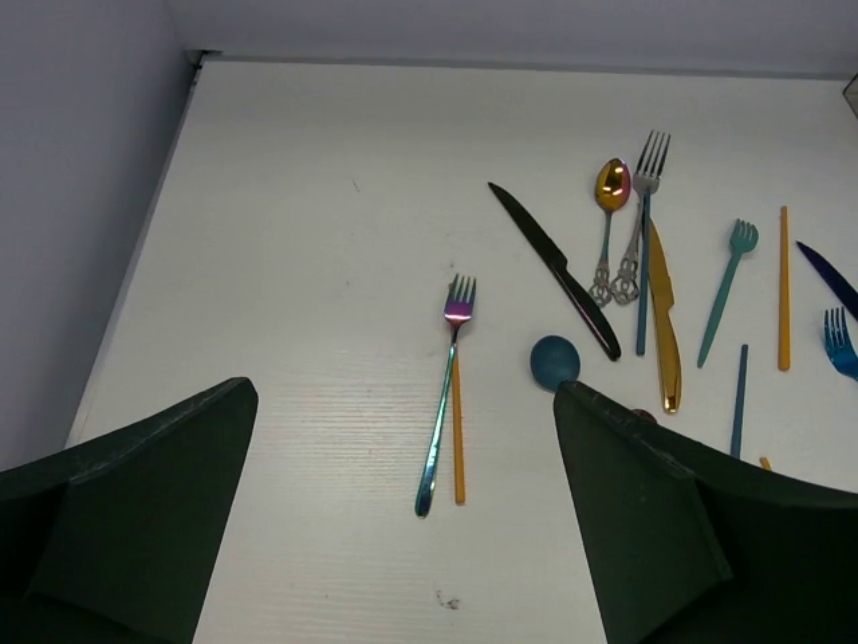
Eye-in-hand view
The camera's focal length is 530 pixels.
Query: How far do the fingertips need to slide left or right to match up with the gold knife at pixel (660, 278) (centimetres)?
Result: right by 21.8 cm
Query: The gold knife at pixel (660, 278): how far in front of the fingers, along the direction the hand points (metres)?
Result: approx. 0.255 m
